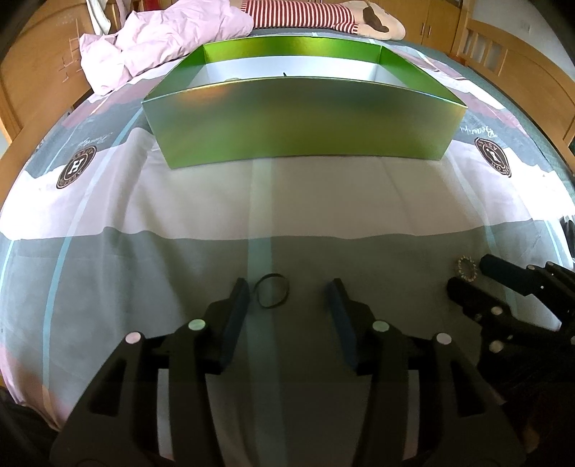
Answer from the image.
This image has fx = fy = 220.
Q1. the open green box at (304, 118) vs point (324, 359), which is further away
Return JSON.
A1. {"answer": "open green box at (304, 118)"}

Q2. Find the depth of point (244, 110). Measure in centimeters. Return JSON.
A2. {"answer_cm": 13.7}

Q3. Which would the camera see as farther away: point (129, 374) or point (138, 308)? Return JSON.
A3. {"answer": "point (138, 308)"}

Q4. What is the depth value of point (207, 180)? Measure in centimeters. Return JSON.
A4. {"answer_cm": 16.7}

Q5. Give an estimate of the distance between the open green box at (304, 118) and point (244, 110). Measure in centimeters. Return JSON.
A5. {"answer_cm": 4.4}

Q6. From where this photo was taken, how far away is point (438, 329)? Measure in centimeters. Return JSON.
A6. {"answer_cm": 10.5}

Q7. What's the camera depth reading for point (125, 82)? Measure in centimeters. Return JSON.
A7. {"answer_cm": 35.4}

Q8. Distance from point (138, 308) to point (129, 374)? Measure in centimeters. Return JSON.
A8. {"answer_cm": 7.9}

